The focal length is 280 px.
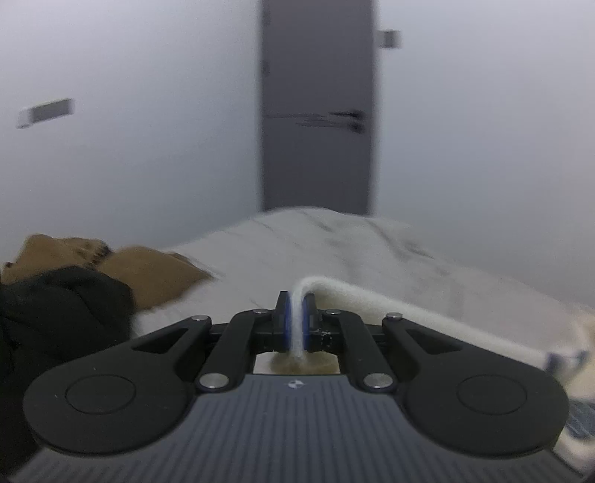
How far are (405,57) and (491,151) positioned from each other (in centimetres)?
55.1

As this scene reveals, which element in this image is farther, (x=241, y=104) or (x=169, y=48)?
(x=241, y=104)

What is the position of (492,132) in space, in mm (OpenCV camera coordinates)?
(750, -408, 855)

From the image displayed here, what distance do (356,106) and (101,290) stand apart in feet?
4.274

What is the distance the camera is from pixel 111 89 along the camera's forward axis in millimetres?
1064

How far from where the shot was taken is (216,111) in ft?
5.111

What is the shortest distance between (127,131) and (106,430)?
1.575 meters

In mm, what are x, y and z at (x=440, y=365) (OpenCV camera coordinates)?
(37, 34, 62)

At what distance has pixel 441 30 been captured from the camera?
83.0cm

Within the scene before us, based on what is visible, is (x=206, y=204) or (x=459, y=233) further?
(x=206, y=204)

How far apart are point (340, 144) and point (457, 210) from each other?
67.9 cm

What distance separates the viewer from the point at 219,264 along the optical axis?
52.9 cm

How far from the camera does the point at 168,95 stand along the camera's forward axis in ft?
4.262

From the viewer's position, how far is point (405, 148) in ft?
3.799

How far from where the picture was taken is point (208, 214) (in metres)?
1.781

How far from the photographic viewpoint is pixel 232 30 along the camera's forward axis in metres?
1.376

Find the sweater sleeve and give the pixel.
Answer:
(409, 316)

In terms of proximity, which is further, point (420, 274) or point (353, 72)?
point (353, 72)
